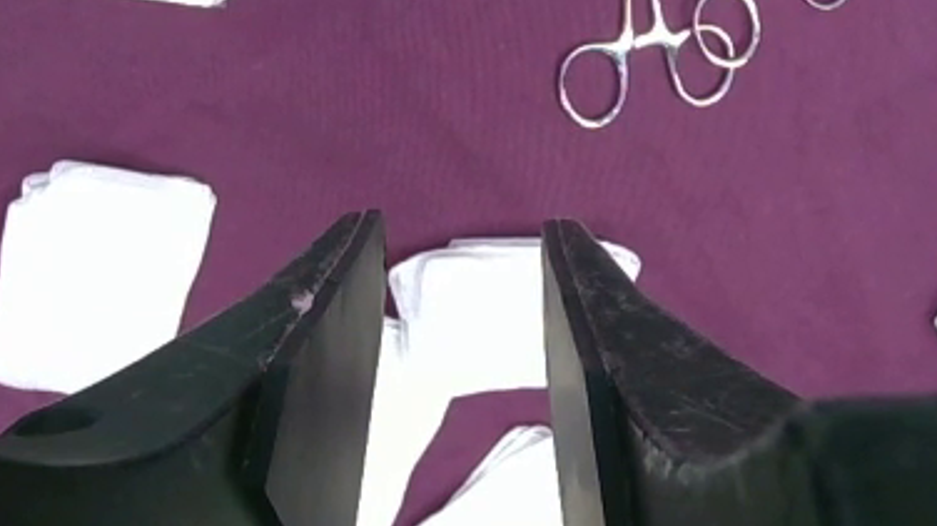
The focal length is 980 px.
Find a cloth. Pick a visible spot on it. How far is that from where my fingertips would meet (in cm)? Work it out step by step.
Where the fingertips would meet: at (459, 232), depth ≈ 14.9 cm
Cloth: at (105, 243), depth ≈ 29.5 cm
Forward = object depth − fingertip depth = 29.5 − 14.9 = 14.6 cm
Right of the fingertips ≈ -11.3 cm
Down from the fingertips ≈ 1.9 cm
Straight-line distance = √(forward² + right² + down²) = √(14.6² + (-11.3)² + 1.9²) = 18.6 cm
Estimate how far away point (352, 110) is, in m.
0.310
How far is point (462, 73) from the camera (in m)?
0.316
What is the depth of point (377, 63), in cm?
30.9
